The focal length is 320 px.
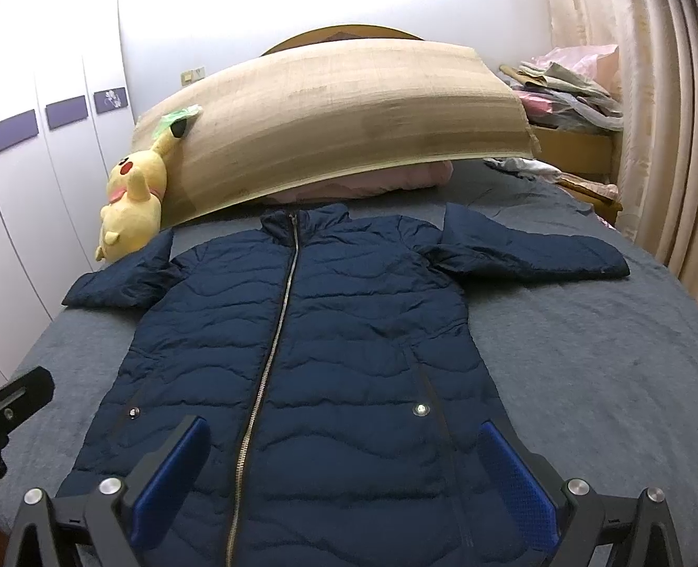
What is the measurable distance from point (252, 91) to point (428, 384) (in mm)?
840

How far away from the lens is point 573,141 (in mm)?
1120

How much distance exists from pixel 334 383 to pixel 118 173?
0.753 metres

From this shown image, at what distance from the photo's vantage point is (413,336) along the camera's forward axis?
1.140 feet

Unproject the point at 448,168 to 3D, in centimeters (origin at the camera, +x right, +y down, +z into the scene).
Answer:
(26.3, -31.1, 79.0)

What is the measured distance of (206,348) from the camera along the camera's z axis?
36.1 centimetres

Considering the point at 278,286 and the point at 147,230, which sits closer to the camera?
the point at 278,286

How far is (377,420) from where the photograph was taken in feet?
0.838

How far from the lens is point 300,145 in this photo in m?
0.710

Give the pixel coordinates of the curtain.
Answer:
(675, 127)

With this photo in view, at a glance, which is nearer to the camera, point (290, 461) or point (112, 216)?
point (290, 461)

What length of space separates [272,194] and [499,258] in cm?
59.9

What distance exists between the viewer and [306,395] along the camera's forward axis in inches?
11.20

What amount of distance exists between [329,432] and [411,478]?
79mm

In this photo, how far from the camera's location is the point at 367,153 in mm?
710

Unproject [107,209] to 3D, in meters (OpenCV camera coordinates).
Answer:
(-0.576, -0.198, 0.606)

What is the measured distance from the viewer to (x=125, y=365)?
0.351 meters

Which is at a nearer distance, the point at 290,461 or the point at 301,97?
the point at 290,461
